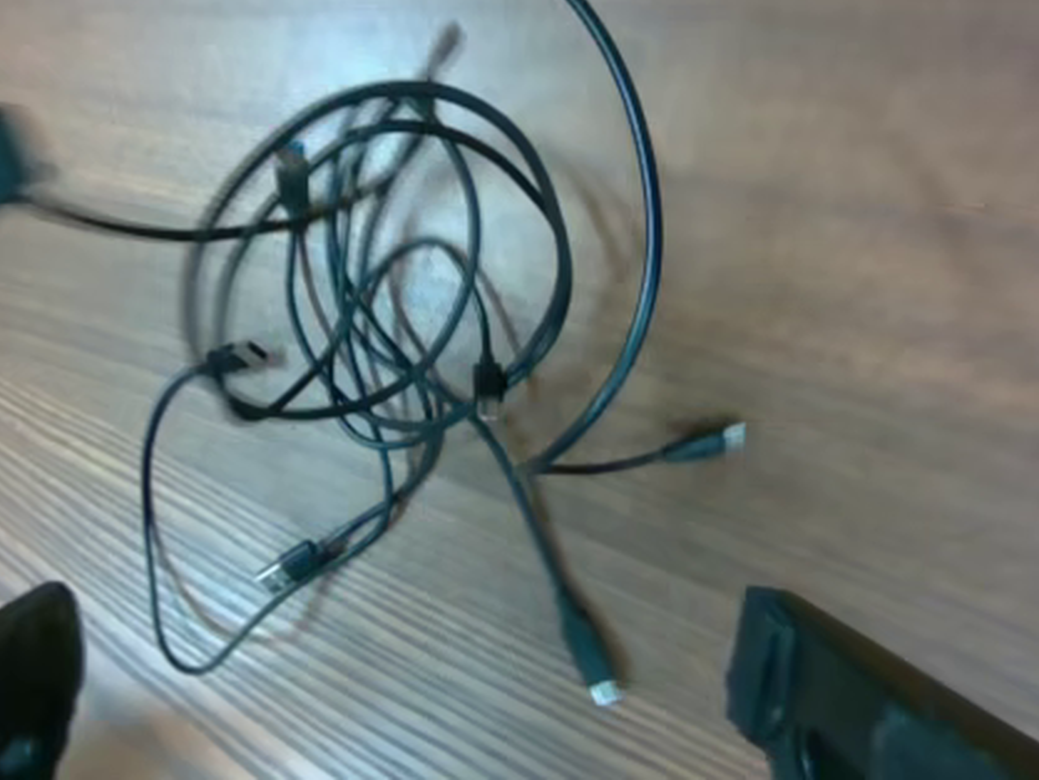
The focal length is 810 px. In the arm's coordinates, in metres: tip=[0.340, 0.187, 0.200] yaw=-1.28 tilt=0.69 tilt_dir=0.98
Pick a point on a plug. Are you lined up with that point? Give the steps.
Plug: at (722, 438)
Going straight down, the gripper lands at: (701, 479)
Offset right in the image ≈ 0.007 m
Offset up in the image ≈ 0.014 m
Image right, in the arm's axes = (cos(yaw), sin(yaw)) = (cos(-1.28), sin(-1.28)) = (0.287, -0.958)
Image up, in the arm's axes = (-sin(yaw), cos(yaw)) = (0.958, 0.287)
Move = offset right × image right + offset up × image up = 0.007 × (0.287, -0.958) + 0.014 × (0.958, 0.287) = (0.015, -0.003) m
Target = tip + move = (0.340, 0.187) + (0.015, -0.003) = (0.355, 0.184) m
Length of the move = √(0.015² + (-0.003)²) = 0.015 m
Lined up (within 0.02 m)? 0.015 < 0.02, so yes
